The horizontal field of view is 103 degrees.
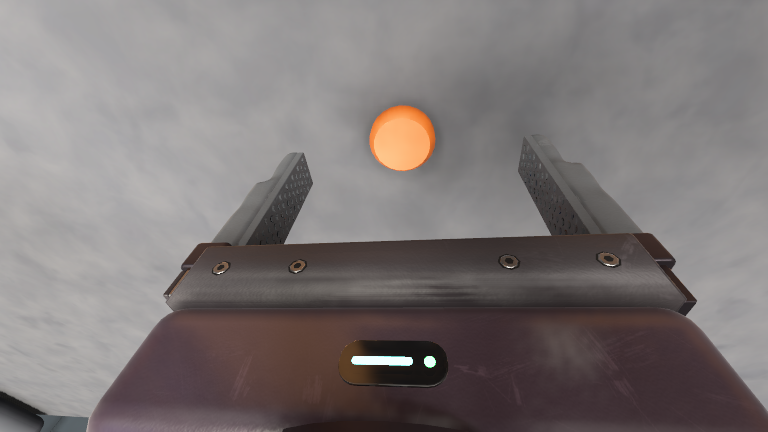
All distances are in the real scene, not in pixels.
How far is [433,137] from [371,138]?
0.044 m

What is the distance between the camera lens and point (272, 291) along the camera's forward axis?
0.071 m

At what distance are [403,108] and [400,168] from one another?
43mm

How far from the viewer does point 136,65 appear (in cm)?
21.2

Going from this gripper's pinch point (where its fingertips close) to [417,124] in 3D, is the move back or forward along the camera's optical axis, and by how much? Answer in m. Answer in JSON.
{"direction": "forward", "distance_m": 0.046}

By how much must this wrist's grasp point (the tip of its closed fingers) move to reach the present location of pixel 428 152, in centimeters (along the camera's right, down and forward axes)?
(1.8, -1.7, 5.8)

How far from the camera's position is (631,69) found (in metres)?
0.189

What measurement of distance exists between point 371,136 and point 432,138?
0.143 ft

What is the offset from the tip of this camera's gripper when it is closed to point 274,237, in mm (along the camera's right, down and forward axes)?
(-58, 38, -36)

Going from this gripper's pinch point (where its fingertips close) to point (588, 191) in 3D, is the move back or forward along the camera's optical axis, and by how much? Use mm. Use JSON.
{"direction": "back", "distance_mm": 55}

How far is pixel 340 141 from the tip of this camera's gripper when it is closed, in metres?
0.092

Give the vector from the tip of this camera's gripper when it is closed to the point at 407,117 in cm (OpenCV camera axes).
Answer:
(0.2, -3.8, 4.5)

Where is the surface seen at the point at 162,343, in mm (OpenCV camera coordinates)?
(-45, 26, 62)

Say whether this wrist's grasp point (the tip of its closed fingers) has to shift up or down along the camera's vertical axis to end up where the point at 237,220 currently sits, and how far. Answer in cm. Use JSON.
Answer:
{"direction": "down", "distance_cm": 3.0}

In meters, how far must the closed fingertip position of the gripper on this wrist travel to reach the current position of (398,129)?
0.058

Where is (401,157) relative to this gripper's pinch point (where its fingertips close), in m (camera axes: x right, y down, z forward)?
(-0.001, -0.014, 0.062)

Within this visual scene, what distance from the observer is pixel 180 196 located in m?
0.282

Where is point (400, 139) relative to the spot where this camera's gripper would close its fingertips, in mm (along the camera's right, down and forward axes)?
(-2, -25, 54)

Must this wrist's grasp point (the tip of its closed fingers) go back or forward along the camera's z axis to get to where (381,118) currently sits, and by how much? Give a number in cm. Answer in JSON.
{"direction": "forward", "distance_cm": 5.1}

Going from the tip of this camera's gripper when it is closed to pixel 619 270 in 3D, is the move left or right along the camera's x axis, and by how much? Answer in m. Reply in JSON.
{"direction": "right", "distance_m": 0.036}
